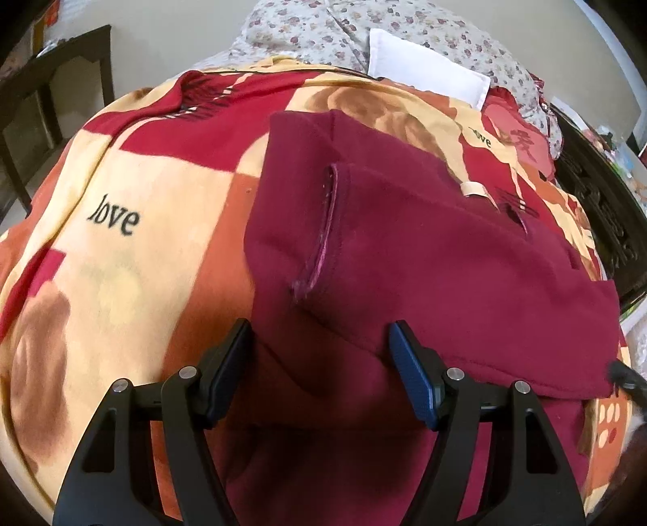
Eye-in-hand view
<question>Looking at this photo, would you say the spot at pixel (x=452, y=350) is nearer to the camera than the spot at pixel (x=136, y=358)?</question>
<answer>No.</answer>
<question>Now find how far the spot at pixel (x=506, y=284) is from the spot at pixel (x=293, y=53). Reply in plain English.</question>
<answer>Straight-line distance, the spot at pixel (x=293, y=53) to the spot at pixel (x=506, y=284): 79.3 centimetres.</answer>
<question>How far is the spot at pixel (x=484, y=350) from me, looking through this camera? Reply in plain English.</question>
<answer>The camera is separated from the spot at pixel (x=484, y=350) by 11.5 centimetres.</answer>
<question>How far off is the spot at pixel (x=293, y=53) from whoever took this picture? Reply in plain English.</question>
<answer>The distance between the camera and the spot at pixel (x=293, y=53) comes out to 54.5 centimetres.</answer>
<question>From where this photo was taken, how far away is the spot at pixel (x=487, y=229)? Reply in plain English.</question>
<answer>The depth at the spot at pixel (x=487, y=229) is 13.5 centimetres.</answer>
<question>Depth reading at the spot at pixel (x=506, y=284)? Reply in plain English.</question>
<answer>The depth at the spot at pixel (x=506, y=284) is 13.0 centimetres.</answer>
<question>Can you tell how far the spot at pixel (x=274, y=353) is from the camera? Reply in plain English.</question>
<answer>The range from the camera to the spot at pixel (x=274, y=353) is 10.3 centimetres.</answer>
